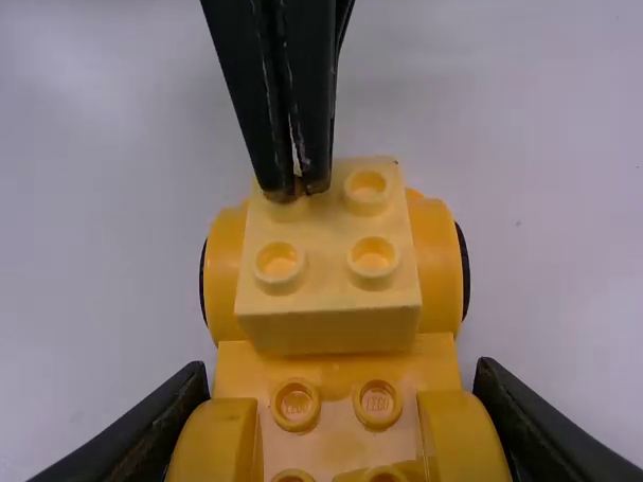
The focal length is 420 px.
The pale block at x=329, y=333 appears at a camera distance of 7.7 cm.
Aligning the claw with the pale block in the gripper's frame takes 0.3 cm to the left and 2.3 cm up.
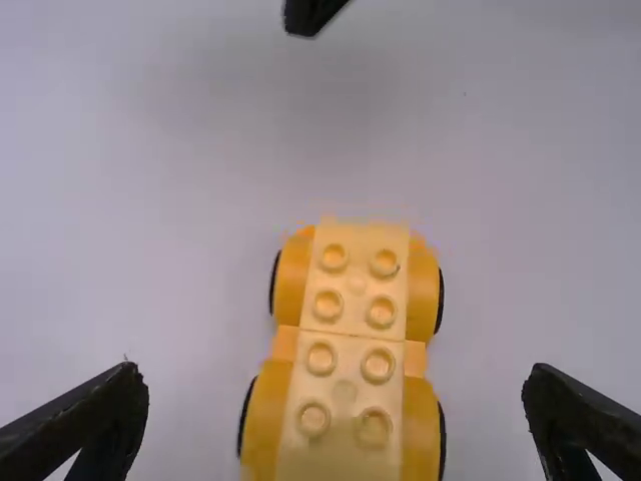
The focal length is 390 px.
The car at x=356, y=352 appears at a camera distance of 11.7 cm.
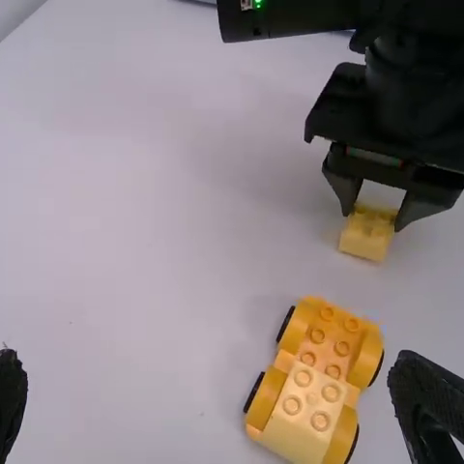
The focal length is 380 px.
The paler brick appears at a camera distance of 19.8 cm.
